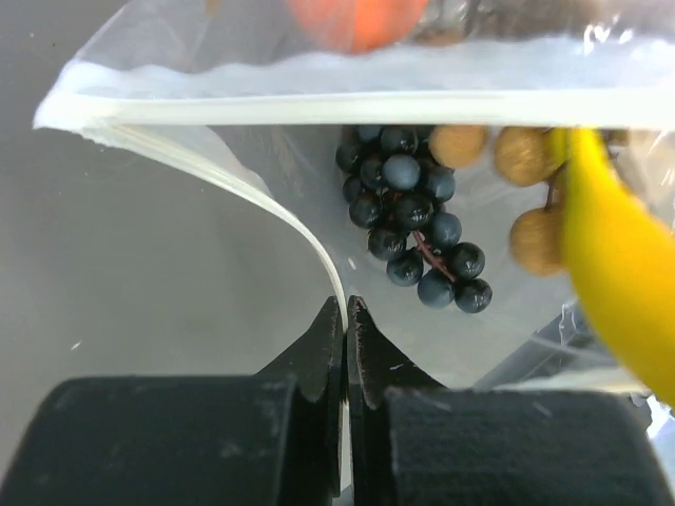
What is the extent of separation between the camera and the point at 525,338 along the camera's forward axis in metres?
0.317

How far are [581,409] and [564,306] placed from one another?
0.352 meters

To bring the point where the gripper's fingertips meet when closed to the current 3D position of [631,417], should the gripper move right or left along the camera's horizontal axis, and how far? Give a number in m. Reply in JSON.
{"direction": "right", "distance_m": 0.022}

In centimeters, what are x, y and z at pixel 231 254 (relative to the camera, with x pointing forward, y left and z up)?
(21.0, 5.7, 0.0)

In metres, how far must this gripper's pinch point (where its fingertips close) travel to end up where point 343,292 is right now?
0.086

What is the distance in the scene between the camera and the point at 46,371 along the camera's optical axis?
0.567 ft

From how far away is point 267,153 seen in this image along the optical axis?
0.219 m

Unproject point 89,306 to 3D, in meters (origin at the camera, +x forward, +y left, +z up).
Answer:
(0.180, 0.112, -0.023)

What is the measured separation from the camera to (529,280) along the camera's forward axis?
318 millimetres

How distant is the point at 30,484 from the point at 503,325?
0.311 meters

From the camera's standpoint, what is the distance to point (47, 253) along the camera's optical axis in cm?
17.3

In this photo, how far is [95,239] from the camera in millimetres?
181

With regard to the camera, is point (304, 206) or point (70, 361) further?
point (304, 206)

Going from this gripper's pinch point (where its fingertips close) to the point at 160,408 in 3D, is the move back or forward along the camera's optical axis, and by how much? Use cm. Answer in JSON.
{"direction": "back", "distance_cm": 11.6}

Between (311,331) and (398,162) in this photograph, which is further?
(398,162)

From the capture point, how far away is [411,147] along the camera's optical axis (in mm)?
206

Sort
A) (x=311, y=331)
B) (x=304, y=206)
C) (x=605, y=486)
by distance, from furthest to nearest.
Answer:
1. (x=304, y=206)
2. (x=311, y=331)
3. (x=605, y=486)

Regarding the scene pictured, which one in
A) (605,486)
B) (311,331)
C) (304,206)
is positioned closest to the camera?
(605,486)

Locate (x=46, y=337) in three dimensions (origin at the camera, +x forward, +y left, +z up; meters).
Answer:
(0.173, 0.126, -0.036)

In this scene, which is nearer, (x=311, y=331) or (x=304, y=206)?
(x=311, y=331)

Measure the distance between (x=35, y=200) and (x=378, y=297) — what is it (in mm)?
178

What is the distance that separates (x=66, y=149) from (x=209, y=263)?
0.257 ft

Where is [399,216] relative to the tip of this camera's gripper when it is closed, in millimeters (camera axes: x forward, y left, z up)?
(59, -27, 38)

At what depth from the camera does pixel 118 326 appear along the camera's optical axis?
0.186 metres

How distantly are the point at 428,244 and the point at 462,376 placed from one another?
0.124 m

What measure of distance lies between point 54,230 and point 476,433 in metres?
0.197

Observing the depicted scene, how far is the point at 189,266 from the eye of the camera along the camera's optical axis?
200 millimetres
